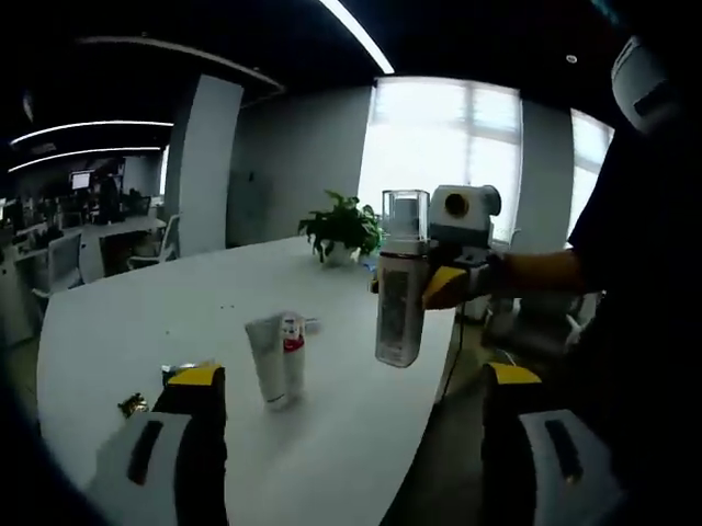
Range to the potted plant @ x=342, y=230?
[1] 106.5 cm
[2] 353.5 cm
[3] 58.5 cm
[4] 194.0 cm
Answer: [1] 106.5 cm
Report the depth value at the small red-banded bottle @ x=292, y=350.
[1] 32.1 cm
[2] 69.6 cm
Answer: [1] 32.1 cm
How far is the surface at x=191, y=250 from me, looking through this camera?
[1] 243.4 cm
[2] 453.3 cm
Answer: [1] 243.4 cm
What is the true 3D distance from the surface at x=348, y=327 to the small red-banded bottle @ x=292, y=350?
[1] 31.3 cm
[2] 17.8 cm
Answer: [1] 31.3 cm
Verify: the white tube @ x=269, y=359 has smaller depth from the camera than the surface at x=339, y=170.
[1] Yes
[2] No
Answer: [1] Yes
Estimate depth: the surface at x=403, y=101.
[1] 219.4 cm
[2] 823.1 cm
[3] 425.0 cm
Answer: [1] 219.4 cm
